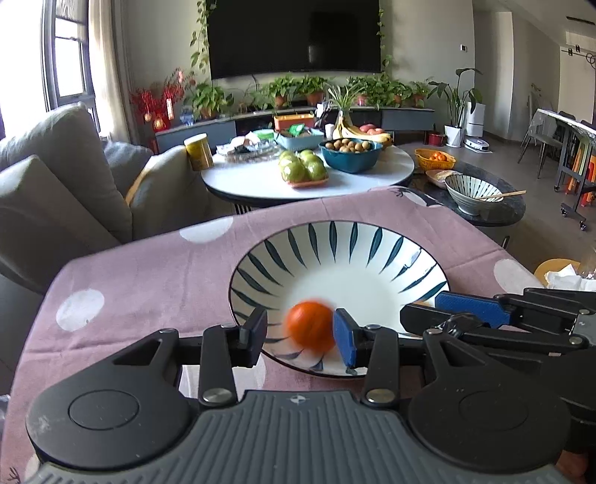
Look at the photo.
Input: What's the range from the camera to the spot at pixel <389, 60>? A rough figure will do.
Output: 217 cm.
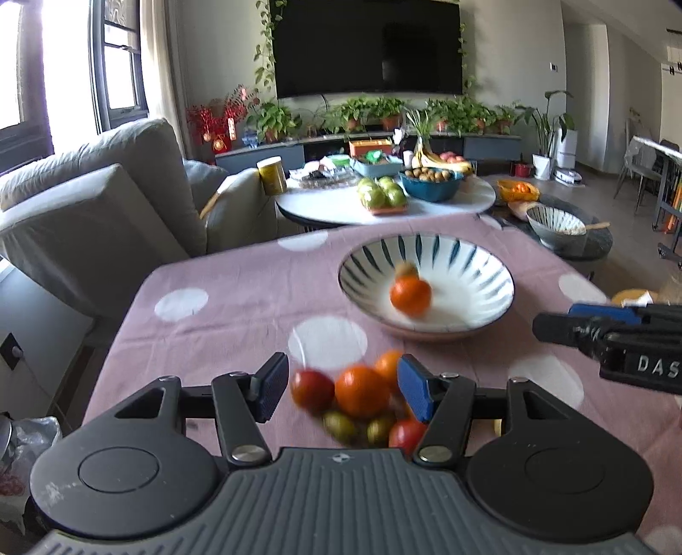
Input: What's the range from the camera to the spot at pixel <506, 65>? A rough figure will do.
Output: 217 cm.
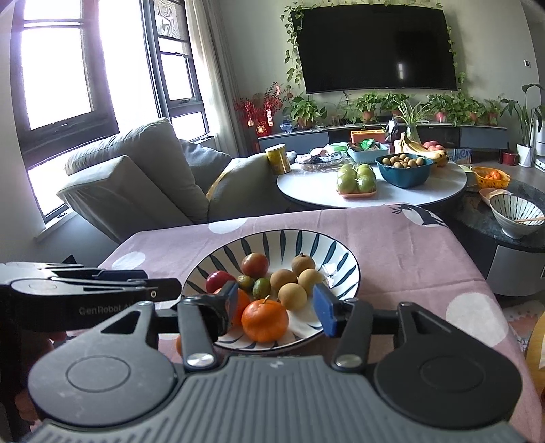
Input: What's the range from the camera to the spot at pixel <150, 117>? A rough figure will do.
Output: 157 cm.
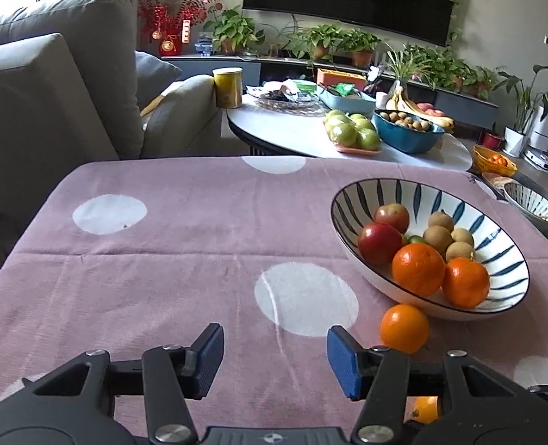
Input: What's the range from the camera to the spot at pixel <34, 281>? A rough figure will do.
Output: 20 cm.
